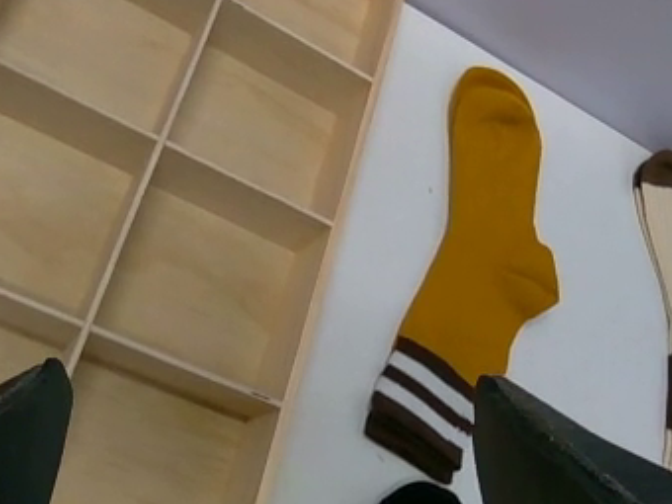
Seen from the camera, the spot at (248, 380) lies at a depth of 44.1 cm.
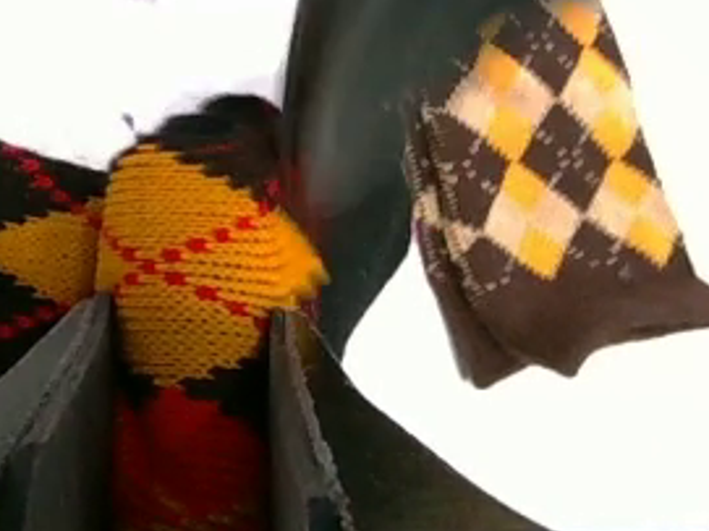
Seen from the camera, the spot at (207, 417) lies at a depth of 13.5 cm.
